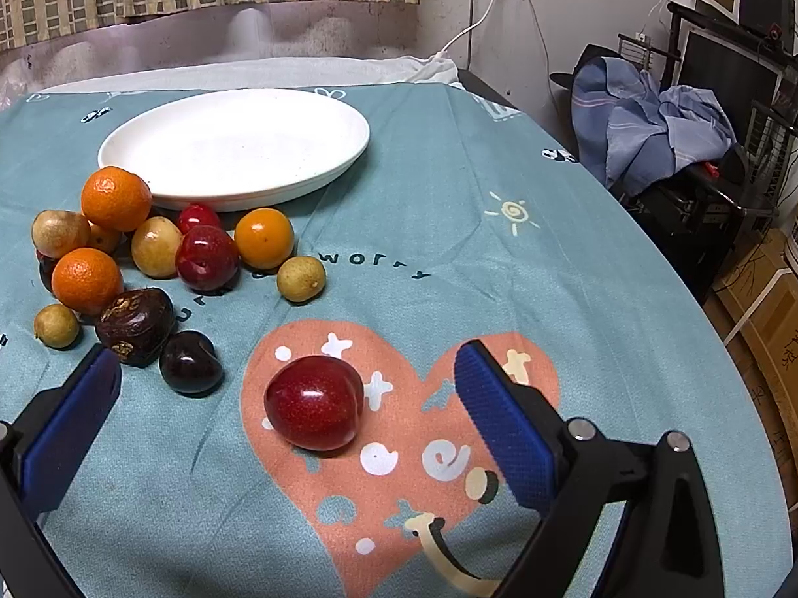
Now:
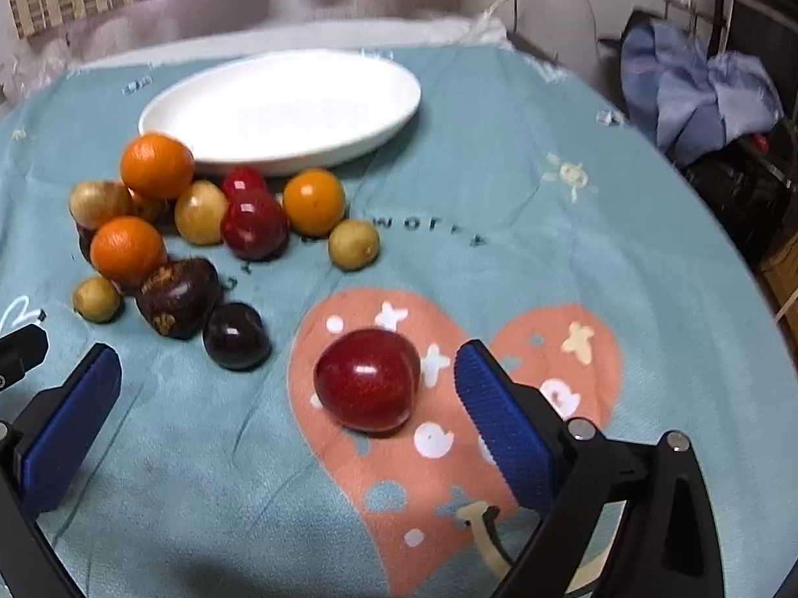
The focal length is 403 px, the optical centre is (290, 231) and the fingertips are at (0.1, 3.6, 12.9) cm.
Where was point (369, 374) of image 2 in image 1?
[316, 398]
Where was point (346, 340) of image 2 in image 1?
[294, 366]
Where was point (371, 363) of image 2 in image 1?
[317, 387]
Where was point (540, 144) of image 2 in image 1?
[484, 181]
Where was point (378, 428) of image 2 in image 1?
[326, 447]
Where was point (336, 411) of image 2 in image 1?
[285, 432]
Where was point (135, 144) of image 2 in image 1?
[96, 177]
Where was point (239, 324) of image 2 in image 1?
[193, 352]
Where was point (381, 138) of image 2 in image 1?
[330, 176]
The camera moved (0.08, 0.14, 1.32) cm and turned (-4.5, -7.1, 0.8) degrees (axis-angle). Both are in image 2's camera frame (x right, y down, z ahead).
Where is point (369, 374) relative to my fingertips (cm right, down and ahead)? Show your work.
In image 1: (316, 398)
Lens distortion: too large to triangulate
Estimated depth ≈ 13.3 cm
Right of the camera ≈ 2.8 cm
Down from the camera ≈ 5.0 cm
Offset = (right, down, depth) - fingertips = (2.8, 5.0, 13.3) - (0.1, 3.6, 12.9) = (2.7, 1.4, 0.4) cm
Between the fingers? maybe
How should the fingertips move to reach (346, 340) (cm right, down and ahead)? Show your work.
In image 1: (294, 366)
Lens distortion: small
Without the rotation = (294, 366) rotated by (4.5, 7.1, -0.8) degrees = (345, 332)
Disparity in y = 332 - 340 = -8 px, too small to triangulate
Estimated depth ≈ 14.7 cm
Right of the camera = (x - centre x) × depth / focal length = (346 - 290) × 14.7 / 403 = 2.0 cm
Down from the camera = (y - centre y) × depth / focal length = (340 - 231) × 14.7 / 403 = 4.0 cm
Offset = (right, down, depth) - fingertips = (2.0, 4.0, 14.7) - (0.1, 3.6, 12.9) = (1.9, 0.4, 1.8) cm
Between the fingers? no
